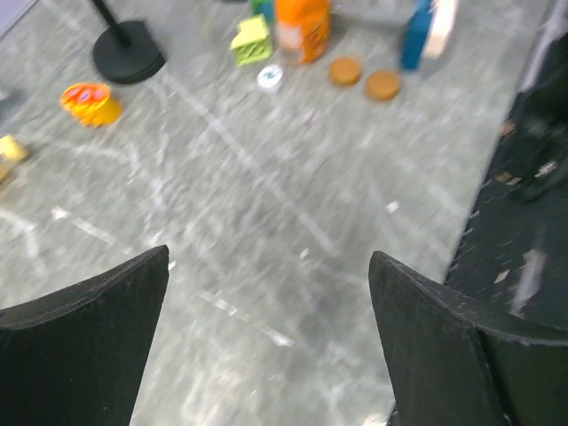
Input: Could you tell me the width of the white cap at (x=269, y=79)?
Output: approximately 3.1 centimetres
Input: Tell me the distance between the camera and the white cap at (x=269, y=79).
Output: approximately 43.6 centimetres
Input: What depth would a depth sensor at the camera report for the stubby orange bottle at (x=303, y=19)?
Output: approximately 38.8 centimetres
